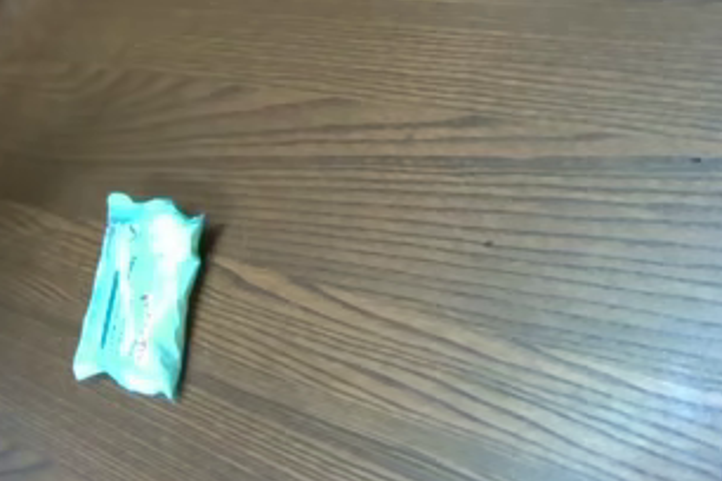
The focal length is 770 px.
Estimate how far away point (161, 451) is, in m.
0.478
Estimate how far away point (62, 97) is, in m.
0.630
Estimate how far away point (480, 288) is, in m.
0.420
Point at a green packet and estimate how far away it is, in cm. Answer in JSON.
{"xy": [149, 255], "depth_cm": 48.7}
